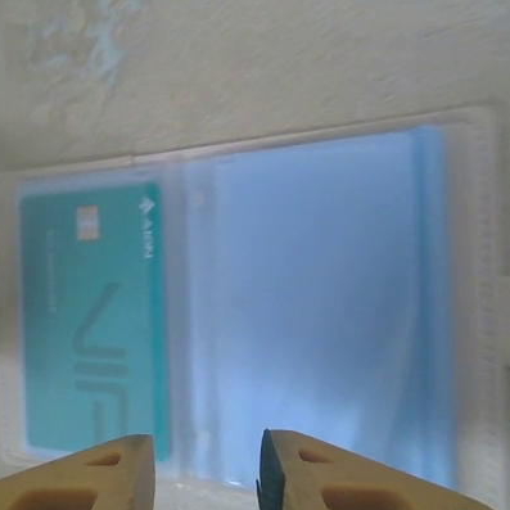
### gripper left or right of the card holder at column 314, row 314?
left

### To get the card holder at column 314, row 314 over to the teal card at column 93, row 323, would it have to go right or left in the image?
left

